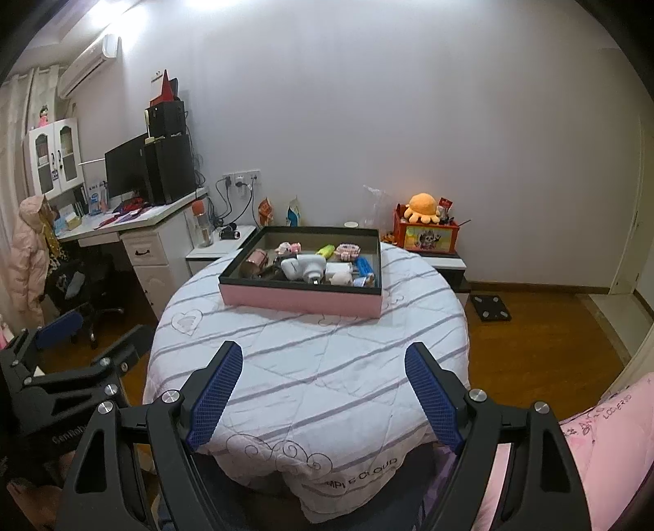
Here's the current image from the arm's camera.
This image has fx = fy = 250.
Which is more close to camera, point (386,83) or point (107,279)?
point (386,83)
which is deeper the box at (427,237) or point (216,233)
point (216,233)
Give me the depth of the plush toy at (423,206). Measure in centimeters.
114.8
